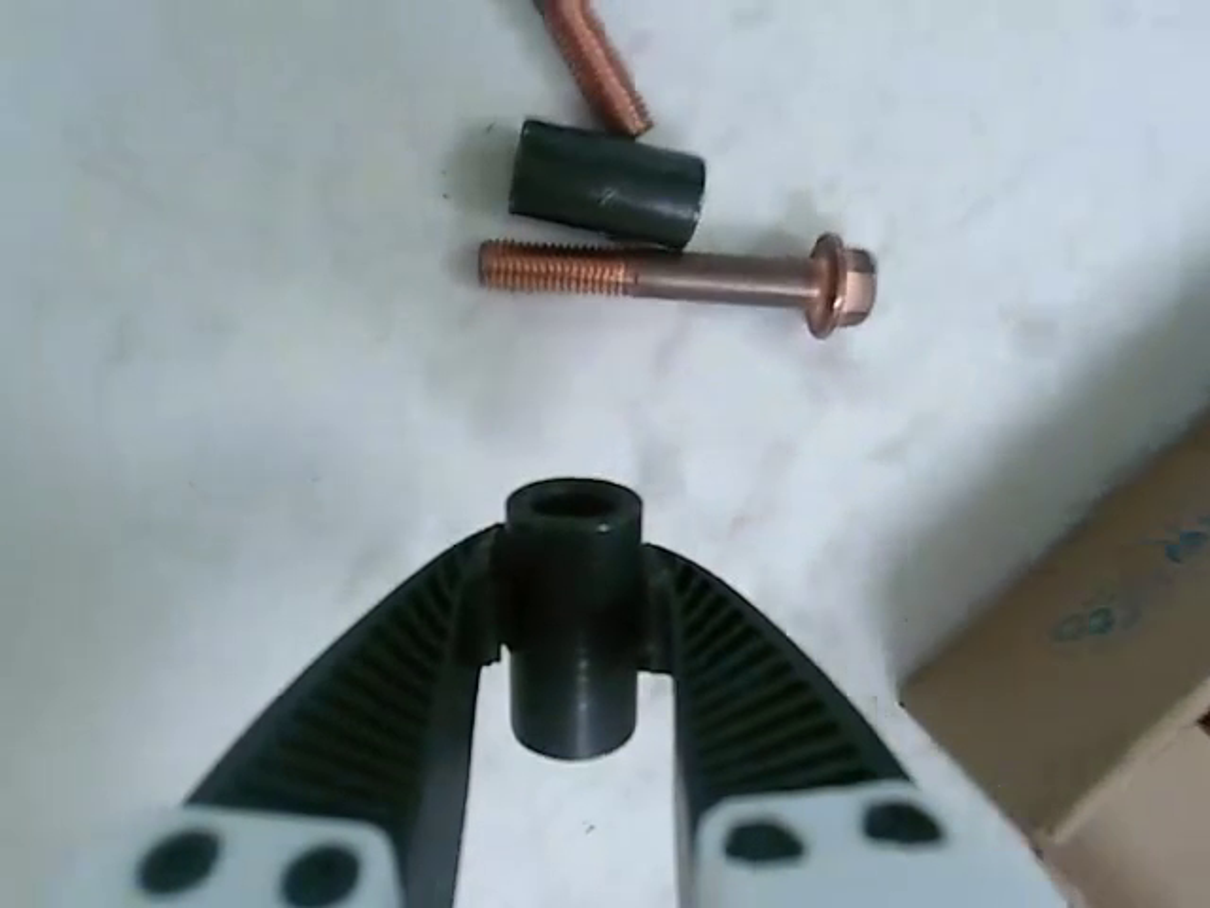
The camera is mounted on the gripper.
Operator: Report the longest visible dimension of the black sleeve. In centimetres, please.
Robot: ~4.2 cm
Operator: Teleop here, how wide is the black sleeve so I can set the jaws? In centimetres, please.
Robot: ~2.2 cm
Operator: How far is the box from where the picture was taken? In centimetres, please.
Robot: ~14.9 cm
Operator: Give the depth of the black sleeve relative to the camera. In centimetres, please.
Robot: ~11.9 cm
